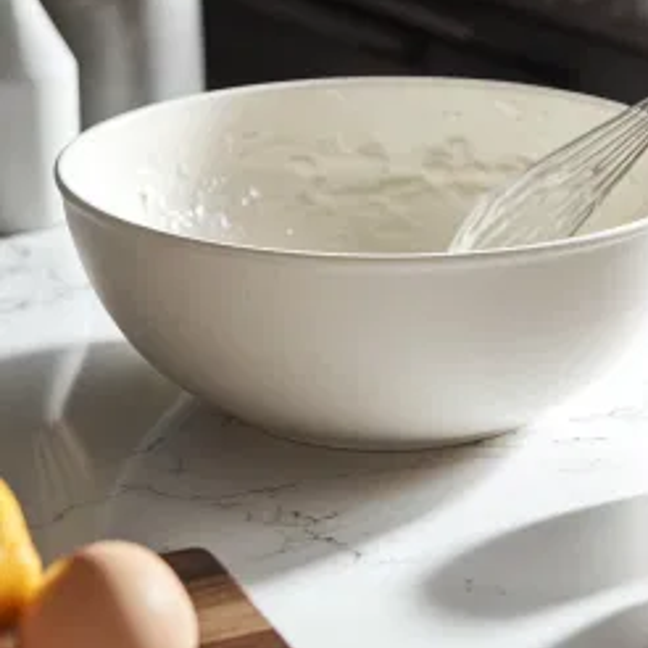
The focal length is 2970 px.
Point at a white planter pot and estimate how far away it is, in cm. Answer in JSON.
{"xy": [130, 40], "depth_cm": 137.0}
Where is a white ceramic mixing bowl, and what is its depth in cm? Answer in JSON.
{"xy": [359, 254], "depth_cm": 107.6}
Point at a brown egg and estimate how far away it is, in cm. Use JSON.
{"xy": [109, 636], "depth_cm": 88.1}
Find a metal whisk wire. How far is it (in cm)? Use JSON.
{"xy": [567, 183], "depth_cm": 117.4}
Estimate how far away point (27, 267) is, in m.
1.25
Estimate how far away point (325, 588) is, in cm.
97.8
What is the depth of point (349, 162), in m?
1.25
